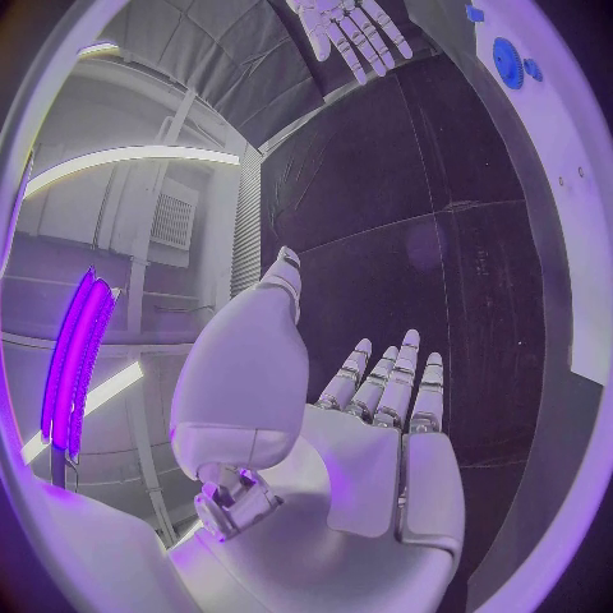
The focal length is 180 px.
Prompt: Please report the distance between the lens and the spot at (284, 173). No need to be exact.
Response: The distance between the camera and the spot at (284, 173) comes out to 40 inches.

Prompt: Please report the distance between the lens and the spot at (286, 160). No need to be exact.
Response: The distance between the camera and the spot at (286, 160) comes out to 40 inches.

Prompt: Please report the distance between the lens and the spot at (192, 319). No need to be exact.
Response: The distance between the camera and the spot at (192, 319) comes out to 81 inches.

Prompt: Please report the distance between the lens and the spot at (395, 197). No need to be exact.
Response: The distance between the camera and the spot at (395, 197) comes out to 24 inches.

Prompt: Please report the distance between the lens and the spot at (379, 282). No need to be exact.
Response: The distance between the camera and the spot at (379, 282) comes out to 26 inches.

